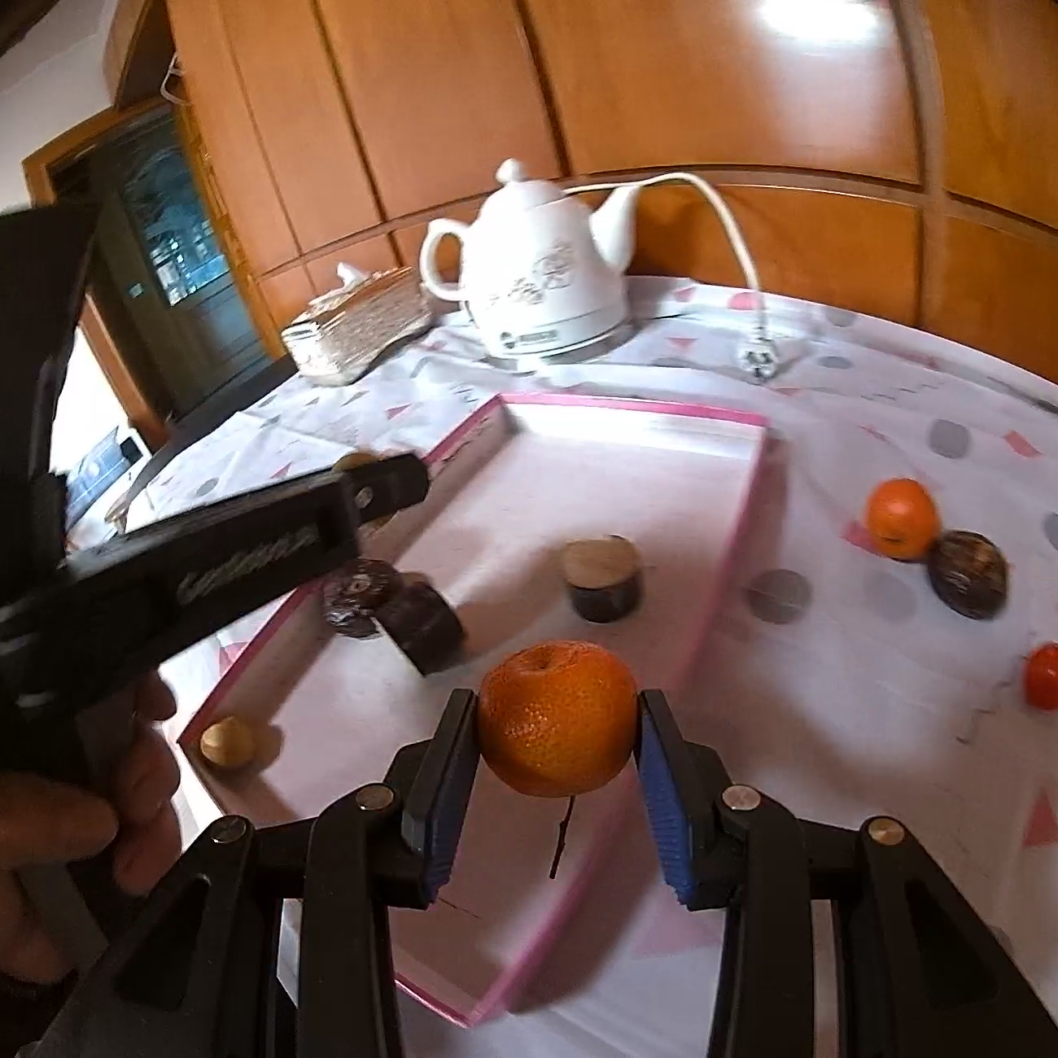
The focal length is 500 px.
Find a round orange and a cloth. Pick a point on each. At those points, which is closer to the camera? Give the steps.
Round orange: at (555, 710), depth ≈ 10.3 cm
Cloth: at (840, 692), depth ≈ 16.8 cm
Compare the depths: 10.3 < 16.8
Closer to the camera: round orange
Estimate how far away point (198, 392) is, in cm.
308.8
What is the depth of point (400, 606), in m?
0.198
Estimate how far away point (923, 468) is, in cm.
23.9
